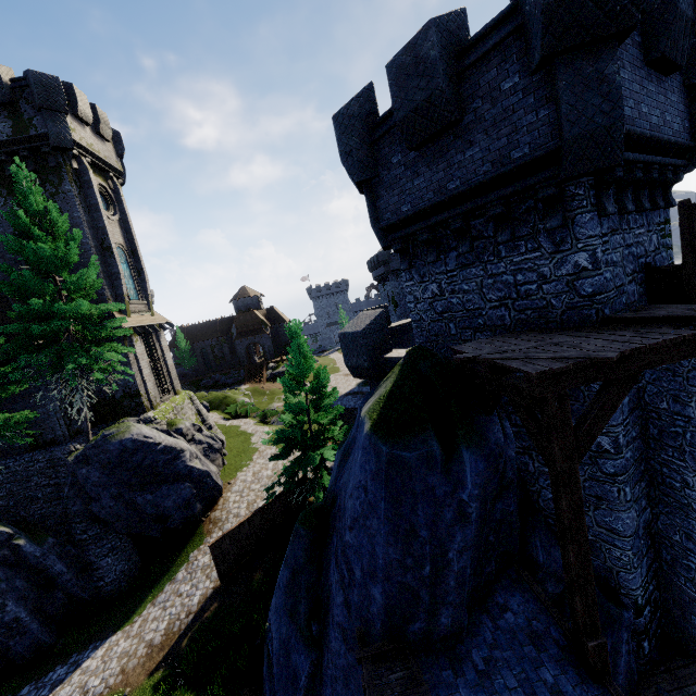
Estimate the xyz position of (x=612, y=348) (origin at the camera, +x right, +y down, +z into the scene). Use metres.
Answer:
(3.82, 0.01, 5.02)

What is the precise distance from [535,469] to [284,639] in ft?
29.1

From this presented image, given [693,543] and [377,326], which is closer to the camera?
[693,543]

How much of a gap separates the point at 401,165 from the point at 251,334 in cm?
5465

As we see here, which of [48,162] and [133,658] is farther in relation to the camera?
[48,162]

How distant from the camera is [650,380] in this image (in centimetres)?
717

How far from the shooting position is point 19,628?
15.4m

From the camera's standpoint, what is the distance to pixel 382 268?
47.3 meters

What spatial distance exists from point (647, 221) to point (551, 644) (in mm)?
8866

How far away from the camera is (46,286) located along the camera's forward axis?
15.2m

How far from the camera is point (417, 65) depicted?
703cm

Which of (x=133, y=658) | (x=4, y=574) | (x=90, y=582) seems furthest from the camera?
(x=90, y=582)

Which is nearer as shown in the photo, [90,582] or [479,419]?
[479,419]

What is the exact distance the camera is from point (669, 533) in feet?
24.9

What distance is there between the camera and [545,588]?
7984 millimetres

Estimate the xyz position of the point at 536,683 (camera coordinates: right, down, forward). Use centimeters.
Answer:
(303, 539, 559)

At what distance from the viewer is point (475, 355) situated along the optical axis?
635 centimetres

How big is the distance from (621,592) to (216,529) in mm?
18290

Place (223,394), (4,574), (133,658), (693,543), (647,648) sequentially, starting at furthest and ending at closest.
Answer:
(223,394)
(4,574)
(133,658)
(647,648)
(693,543)

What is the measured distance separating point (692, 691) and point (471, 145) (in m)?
12.1

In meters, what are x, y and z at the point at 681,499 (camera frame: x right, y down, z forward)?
(6.82, 3.10, 7.12)

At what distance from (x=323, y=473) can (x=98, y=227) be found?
67.2 feet

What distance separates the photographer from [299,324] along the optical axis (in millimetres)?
18188
